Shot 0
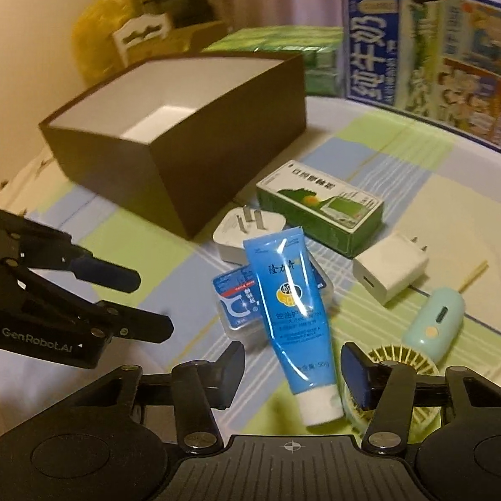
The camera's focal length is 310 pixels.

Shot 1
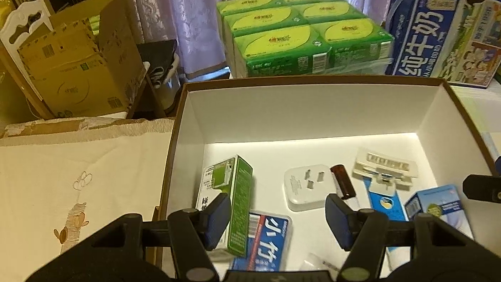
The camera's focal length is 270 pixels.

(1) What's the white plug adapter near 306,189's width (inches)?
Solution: 2.4
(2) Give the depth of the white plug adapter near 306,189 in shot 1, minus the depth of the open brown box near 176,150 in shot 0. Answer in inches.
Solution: 2.7
